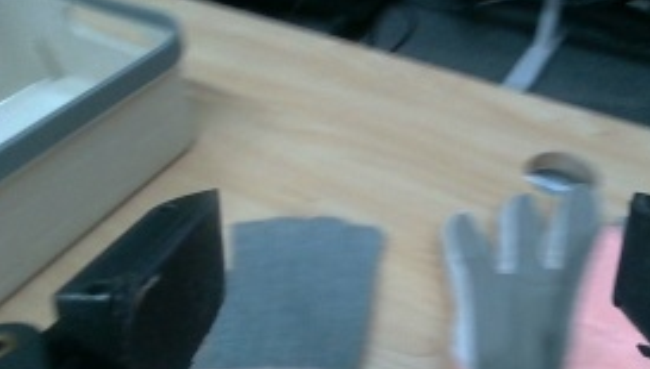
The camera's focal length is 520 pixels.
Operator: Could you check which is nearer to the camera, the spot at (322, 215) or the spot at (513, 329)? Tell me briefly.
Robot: That would be the spot at (513, 329).
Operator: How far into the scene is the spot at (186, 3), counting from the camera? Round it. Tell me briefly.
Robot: I'd estimate 0.57 metres.
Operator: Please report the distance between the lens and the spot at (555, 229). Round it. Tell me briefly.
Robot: That's 0.29 metres.
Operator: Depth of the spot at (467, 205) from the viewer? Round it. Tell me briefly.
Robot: Its depth is about 0.34 metres.
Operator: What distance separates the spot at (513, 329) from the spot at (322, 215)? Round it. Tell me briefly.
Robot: approx 0.15 metres
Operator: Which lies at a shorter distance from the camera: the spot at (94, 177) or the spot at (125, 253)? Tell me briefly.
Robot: That's the spot at (125, 253).
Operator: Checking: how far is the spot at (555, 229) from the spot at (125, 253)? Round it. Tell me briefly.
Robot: I'd say 0.27 metres.
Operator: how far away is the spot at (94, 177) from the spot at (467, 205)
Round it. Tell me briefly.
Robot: Roughly 0.24 metres.
